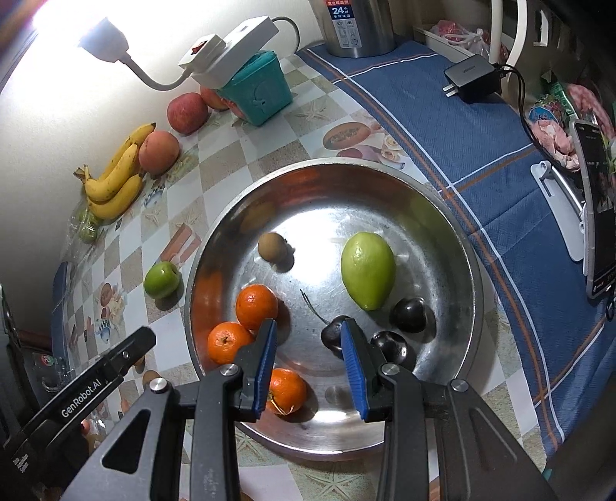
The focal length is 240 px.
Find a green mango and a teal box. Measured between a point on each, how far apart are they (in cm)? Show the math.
Green mango: at (366, 261), depth ~ 14.9 cm
Teal box: at (260, 91), depth ~ 22.5 cm
Offset in the image plane ~ 22.9 cm
Depth offset = 22.5 - 14.9 = 7.6 cm
Total distance = sqrt(offset in the image plane**2 + depth offset**2) = sqrt(22.9**2 + 7.6**2) = 24.1 cm
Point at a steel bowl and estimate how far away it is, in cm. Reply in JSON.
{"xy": [319, 202], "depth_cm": 20.6}
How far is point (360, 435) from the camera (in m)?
0.132
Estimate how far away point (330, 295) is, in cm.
18.7
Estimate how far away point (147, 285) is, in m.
0.219
